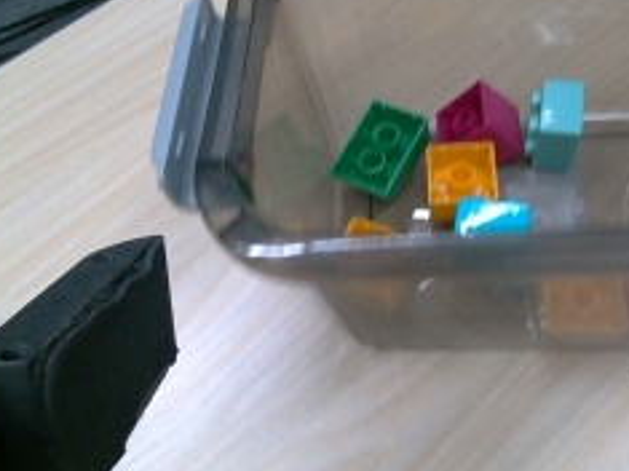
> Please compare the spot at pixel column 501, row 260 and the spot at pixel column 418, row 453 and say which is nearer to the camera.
the spot at pixel column 501, row 260
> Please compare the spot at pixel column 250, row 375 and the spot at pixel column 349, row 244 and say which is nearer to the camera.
the spot at pixel column 349, row 244
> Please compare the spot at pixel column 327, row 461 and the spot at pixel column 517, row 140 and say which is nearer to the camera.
the spot at pixel column 327, row 461
